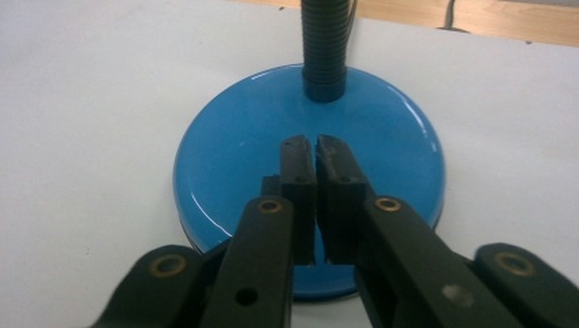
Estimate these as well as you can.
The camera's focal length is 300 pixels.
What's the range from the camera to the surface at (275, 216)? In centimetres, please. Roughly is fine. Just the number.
7
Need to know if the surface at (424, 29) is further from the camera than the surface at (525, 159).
Yes.
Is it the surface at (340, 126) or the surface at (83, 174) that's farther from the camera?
surface at (83, 174)
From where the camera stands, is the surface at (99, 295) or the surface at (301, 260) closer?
surface at (301, 260)
